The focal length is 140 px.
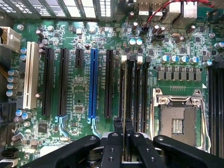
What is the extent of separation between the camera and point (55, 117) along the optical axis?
0.559ft

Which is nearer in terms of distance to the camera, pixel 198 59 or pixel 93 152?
pixel 93 152

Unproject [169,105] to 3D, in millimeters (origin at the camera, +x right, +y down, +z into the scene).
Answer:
(79, 27, 186)

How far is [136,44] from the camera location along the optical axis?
188 millimetres

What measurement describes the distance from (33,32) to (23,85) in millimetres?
76

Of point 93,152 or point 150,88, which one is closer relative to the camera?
point 93,152

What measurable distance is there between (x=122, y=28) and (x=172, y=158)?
166 mm

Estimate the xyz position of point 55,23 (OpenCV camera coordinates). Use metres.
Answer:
(-0.078, -0.088, 0.192)

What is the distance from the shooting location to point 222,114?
0.187m

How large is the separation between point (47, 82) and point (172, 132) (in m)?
0.178

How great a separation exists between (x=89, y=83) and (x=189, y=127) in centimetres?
15.0

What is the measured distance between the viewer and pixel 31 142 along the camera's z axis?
0.182 metres

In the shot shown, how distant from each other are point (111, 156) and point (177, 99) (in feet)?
0.464

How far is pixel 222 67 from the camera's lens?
0.570 feet

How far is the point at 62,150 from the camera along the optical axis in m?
0.086

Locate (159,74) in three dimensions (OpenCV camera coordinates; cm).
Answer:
(6.5, -1.5, 18.6)

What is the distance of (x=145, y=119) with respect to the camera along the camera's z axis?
183mm

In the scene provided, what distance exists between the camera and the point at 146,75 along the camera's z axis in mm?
186

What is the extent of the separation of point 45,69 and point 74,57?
0.136ft

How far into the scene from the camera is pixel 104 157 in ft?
0.255
